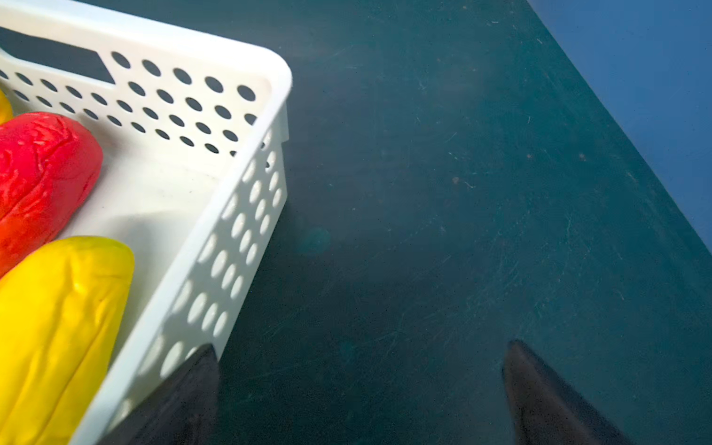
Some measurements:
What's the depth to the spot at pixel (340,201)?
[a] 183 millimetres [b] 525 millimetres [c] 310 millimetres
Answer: a
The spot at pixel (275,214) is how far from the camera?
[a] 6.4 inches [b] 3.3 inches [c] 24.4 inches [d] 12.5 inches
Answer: a
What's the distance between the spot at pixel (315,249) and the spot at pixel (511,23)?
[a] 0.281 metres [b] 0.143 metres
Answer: a
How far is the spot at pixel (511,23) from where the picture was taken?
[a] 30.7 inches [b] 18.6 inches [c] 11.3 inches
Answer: c
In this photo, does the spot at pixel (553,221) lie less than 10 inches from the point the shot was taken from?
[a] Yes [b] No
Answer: a
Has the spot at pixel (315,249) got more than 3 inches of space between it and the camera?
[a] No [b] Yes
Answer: b
